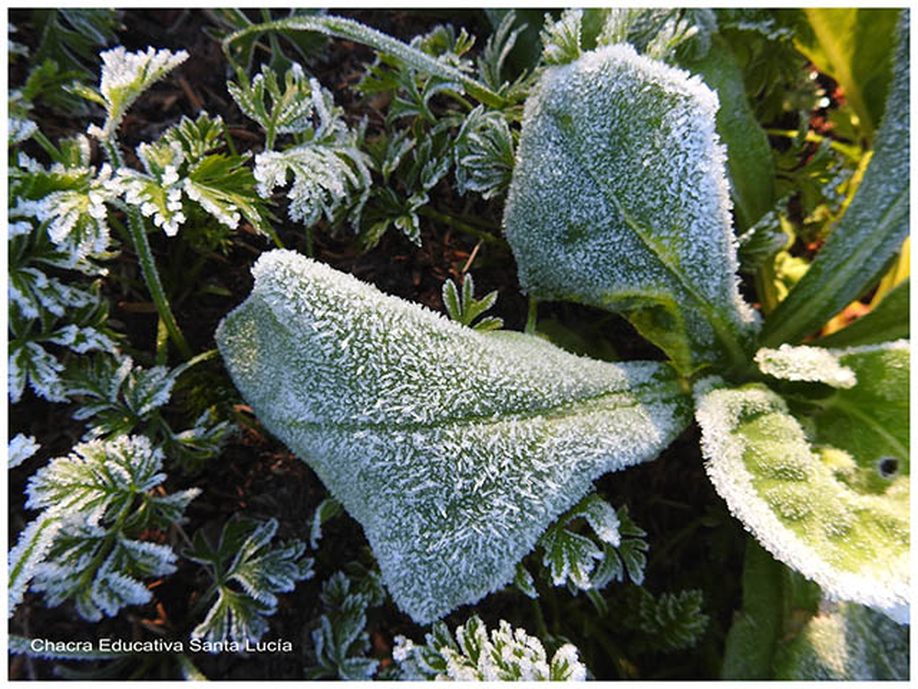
Operator: Give the depth of the plant stem @ 148,259 relative to the camera. In metres, please. Format: JSON
Robot: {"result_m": 0.243}
Operator: Give the depth of the surface at 834,32 relative to the camera. In metres, please. Format: JSON
Robot: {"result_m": 0.277}
Operator: Give the depth of the surface at 59,419 relative to the camera. In metres, please. Format: JSON
Robot: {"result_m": 0.259}
Operator: Give the depth of the surface at 78,210 relative to the camera. In metres, please. Format: JSON
Robot: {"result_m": 0.217}
Operator: Give the depth of the surface at 488,205 relative to the camera. In metres, please. Format: JSON
Robot: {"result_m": 0.290}
